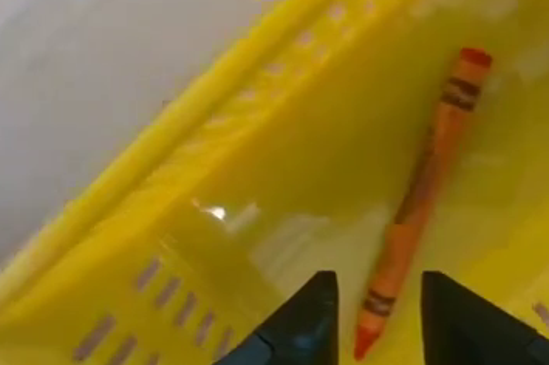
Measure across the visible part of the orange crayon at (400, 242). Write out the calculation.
True size ≈ 9.3 cm
Edge pixels: (355, 356), (478, 49)
Size in pixels = √((478 − 355)² + (356 − 49)²) = 331 px
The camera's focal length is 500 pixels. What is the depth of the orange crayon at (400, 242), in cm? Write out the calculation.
Distance from the camera = focal length × true size ÷ size in pixels = 500 × 9.3 ÷ 331 = 14.0 cm
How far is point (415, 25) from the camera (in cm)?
12.5
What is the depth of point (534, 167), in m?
0.14
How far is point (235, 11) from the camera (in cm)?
12.6
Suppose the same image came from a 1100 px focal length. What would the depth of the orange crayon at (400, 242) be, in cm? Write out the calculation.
Distance from the camera = focal length × true size ÷ size in pixels = 1100 × 9.3 ÷ 331 = 30.9 cm
